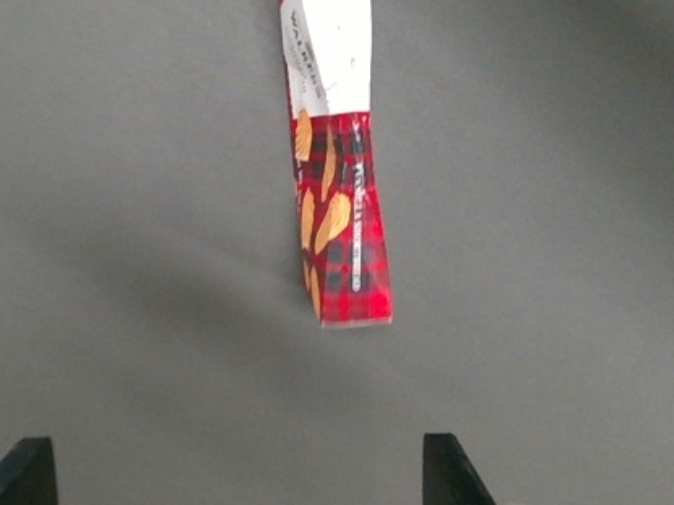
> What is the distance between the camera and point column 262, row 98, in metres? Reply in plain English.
The distance from the camera to point column 262, row 98 is 0.440m.
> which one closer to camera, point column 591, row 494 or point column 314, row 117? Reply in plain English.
Weighing point column 591, row 494 against point column 314, row 117 for camera distance, the nearer is point column 314, row 117.
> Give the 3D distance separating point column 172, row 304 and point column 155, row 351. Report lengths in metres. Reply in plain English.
The 3D distance between point column 172, row 304 and point column 155, row 351 comes to 0.039m.
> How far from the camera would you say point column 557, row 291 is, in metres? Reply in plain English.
Judging by eye, point column 557, row 291 is 0.492m from the camera.
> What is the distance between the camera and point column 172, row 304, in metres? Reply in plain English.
Measured from the camera, point column 172, row 304 is 0.459m away.
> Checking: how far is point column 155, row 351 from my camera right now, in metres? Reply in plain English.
The distance between the lens and point column 155, row 351 is 0.464m.
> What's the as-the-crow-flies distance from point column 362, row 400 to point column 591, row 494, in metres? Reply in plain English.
Measured in 3D, the distance from point column 362, row 400 to point column 591, row 494 is 0.204m.
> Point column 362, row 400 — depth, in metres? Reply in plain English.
From where the picture was taken, point column 362, row 400 is about 0.490m away.
